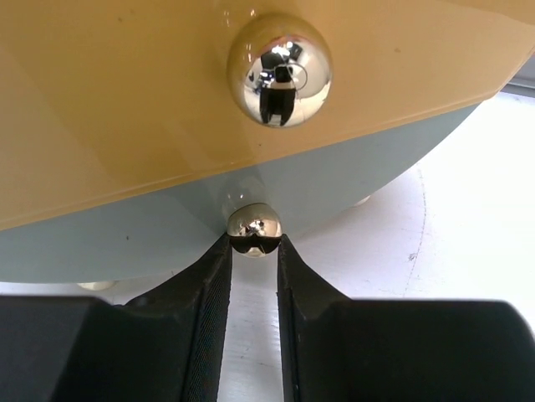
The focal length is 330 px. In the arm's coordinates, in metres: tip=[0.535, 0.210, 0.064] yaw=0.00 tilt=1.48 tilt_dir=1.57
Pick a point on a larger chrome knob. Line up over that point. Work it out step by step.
Larger chrome knob: at (280, 69)
Spot straight below the gripper: (253, 242)
Offset right in the picture ≈ 0.005 m
Offset up in the picture ≈ -0.003 m
Picture right, in the arm's axes = (cos(yaw), sin(yaw)) = (cos(0.00), sin(0.00)) = (1.000, 0.000)
Picture up, in the arm's axes = (-sin(yaw), cos(yaw)) = (0.000, 1.000)
Move = offset right × picture right + offset up × picture up = 0.005 × (1.000, 0.000) + (-0.003) × (0.000, 1.000) = (0.005, -0.003) m
New position = tip + move = (0.535, 0.210) + (0.005, -0.003) = (0.540, 0.207) m
Distance to move = √(0.005² + (-0.003)²) = 0.006 m
Already lined up (within 0.02 m)? 0.006 < 0.02, so yes
